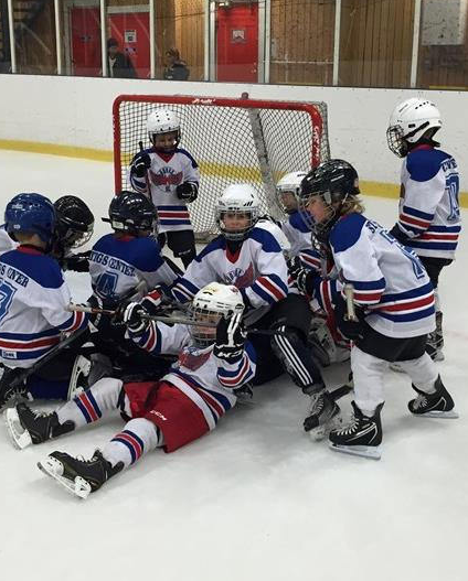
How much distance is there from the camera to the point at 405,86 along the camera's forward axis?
6.11 m

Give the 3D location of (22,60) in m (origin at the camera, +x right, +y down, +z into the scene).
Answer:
(-2.40, -2.62, 8.75)

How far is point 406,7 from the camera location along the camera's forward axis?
6295 millimetres

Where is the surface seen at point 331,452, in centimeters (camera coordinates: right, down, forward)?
(28, 47, 227)

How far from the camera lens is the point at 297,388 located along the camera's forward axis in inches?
107

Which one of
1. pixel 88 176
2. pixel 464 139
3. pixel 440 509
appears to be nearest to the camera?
pixel 440 509

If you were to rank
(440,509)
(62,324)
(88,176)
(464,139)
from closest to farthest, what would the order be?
(440,509) < (62,324) < (464,139) < (88,176)

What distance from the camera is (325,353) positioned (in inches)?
110

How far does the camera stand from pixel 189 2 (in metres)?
7.32

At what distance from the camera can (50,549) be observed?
5.84 ft

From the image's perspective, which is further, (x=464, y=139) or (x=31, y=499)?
(x=464, y=139)

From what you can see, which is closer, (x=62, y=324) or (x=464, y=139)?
(x=62, y=324)

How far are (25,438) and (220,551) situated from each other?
75cm

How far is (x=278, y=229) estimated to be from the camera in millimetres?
2858

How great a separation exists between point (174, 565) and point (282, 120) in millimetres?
3467

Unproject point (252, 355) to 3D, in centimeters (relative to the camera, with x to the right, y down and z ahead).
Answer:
(5, 19, 233)

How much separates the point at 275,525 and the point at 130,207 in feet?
3.98

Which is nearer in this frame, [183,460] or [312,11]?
[183,460]

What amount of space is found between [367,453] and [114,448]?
0.72 meters

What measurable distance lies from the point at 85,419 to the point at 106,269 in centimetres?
60

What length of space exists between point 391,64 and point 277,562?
16.9 feet

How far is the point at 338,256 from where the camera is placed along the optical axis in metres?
2.10

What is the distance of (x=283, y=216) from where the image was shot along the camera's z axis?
4.34 metres
